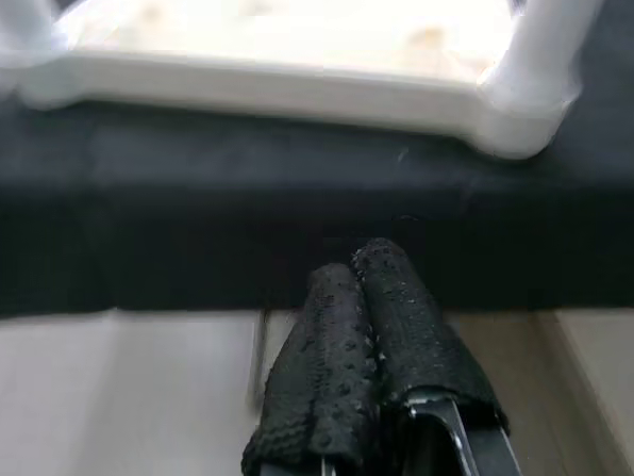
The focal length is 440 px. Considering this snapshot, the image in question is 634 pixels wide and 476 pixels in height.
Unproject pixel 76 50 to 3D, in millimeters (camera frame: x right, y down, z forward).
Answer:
(-166, -130, 301)

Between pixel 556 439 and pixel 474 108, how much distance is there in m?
0.795

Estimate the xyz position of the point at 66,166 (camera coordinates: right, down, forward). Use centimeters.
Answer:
(-15.7, -4.5, 27.3)

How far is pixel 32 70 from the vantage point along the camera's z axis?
0.302m

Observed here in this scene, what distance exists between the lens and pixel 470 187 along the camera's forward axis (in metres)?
0.258

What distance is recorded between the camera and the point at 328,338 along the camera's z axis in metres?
0.065

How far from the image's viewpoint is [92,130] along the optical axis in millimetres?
291

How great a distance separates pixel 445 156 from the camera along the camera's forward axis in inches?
10.72

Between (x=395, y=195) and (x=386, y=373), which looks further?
(x=395, y=195)

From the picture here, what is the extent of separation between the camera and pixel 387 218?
0.274 m

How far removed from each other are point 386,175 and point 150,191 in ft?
0.476

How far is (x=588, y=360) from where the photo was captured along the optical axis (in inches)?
32.89

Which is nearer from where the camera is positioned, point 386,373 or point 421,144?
point 386,373

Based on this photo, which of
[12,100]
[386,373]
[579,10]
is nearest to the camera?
[386,373]

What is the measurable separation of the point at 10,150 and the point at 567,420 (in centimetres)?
96.6

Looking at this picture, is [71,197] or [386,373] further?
[71,197]

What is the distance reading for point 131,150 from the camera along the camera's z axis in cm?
28.0

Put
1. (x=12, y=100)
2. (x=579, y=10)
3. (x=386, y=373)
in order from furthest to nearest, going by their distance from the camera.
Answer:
(x=12, y=100) → (x=579, y=10) → (x=386, y=373)

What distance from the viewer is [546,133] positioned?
26.2cm

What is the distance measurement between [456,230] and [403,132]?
7.4cm

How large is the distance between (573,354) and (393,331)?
0.965 metres

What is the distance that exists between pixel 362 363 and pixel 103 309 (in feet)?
1.113

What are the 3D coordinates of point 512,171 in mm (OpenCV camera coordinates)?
(119, -40, 261)
